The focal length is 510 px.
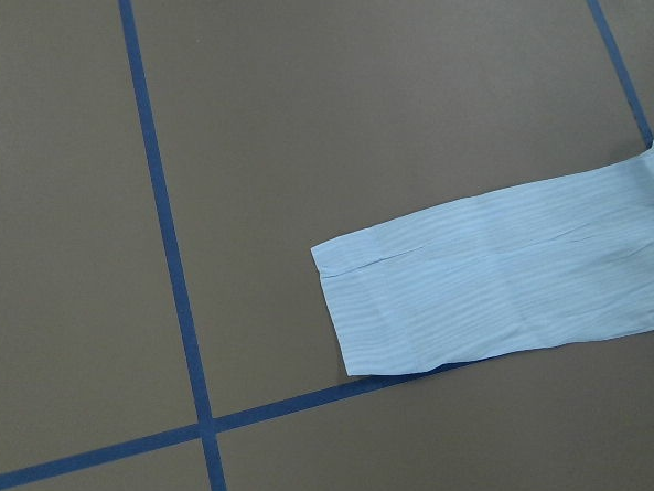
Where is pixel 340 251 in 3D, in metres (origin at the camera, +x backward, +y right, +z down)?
(-0.386, 0.010, 0.004)

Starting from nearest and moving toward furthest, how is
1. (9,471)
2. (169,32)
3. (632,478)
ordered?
1. (9,471)
2. (632,478)
3. (169,32)

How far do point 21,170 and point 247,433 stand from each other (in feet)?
0.834

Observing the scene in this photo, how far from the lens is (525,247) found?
39.9 cm

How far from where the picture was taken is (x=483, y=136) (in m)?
0.418

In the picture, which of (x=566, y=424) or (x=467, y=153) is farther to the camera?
(x=467, y=153)

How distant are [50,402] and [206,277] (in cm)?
13.3

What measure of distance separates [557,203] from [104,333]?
0.357 meters

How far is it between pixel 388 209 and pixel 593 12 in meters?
0.265

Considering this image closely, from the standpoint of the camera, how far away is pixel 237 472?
0.349 meters

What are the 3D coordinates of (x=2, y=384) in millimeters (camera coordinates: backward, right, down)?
(-346, -221, 95)

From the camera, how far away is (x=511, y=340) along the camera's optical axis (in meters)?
0.383

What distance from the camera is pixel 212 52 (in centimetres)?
41.2

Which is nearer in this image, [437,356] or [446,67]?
[437,356]

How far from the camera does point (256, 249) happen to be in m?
0.382

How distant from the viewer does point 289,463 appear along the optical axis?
353 millimetres

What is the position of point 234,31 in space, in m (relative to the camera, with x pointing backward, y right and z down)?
(-0.417, -0.076, -0.175)

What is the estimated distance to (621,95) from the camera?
43.9cm

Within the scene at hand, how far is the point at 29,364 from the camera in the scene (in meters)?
0.350

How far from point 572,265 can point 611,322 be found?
0.051 m

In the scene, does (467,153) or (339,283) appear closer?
(339,283)

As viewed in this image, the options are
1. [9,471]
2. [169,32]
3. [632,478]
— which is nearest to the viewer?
[9,471]

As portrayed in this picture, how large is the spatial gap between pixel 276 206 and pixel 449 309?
5.93 inches
